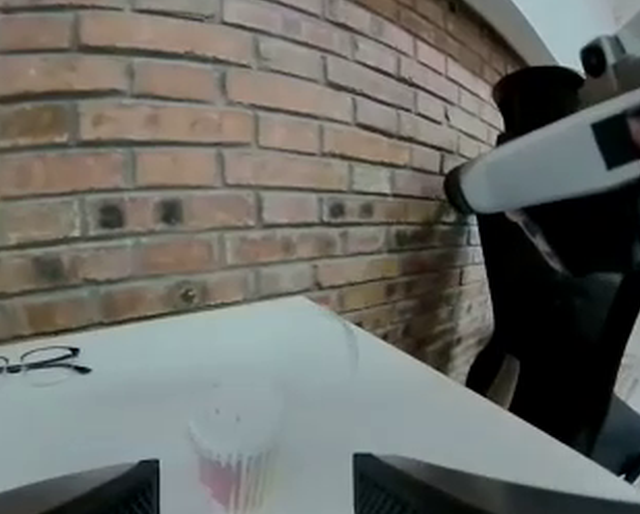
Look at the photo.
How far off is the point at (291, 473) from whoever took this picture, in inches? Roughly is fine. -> about 7 in
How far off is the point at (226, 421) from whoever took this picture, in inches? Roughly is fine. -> about 5 in
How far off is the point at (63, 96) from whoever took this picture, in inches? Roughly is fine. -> about 11 in
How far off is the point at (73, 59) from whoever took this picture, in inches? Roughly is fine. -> about 11 in
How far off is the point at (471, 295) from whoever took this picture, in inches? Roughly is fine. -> about 39 in
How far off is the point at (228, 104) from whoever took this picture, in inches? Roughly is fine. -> about 16 in
